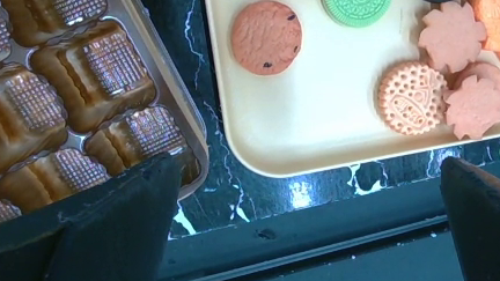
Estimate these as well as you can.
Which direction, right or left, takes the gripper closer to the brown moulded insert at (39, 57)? left
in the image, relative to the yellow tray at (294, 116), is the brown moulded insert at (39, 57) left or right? left
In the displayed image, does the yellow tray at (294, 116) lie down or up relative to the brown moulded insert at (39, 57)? down
